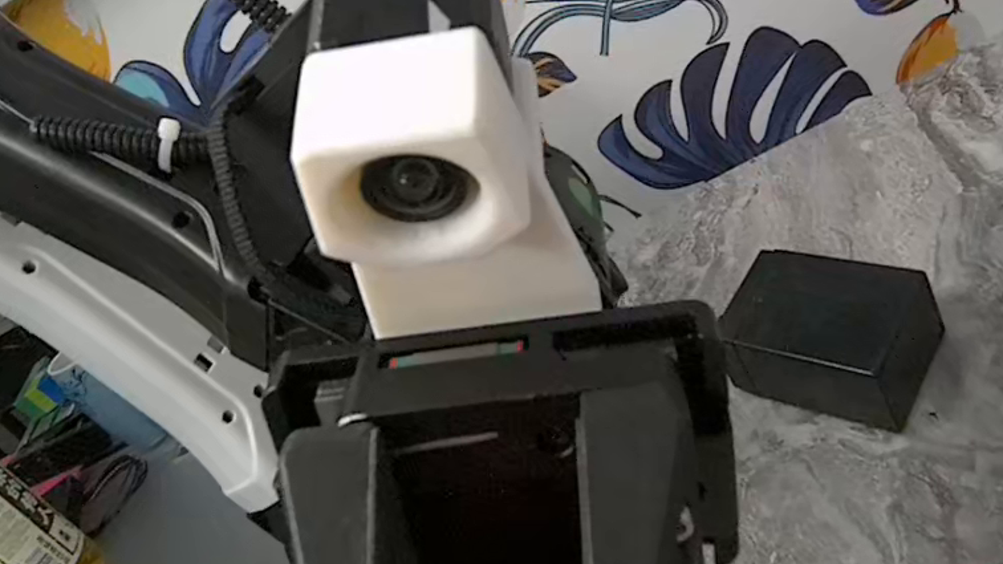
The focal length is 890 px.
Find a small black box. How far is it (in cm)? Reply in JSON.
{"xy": [836, 325], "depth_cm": 47.5}
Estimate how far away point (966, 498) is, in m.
0.42
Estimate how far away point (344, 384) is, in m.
0.19
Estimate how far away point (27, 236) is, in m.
0.38
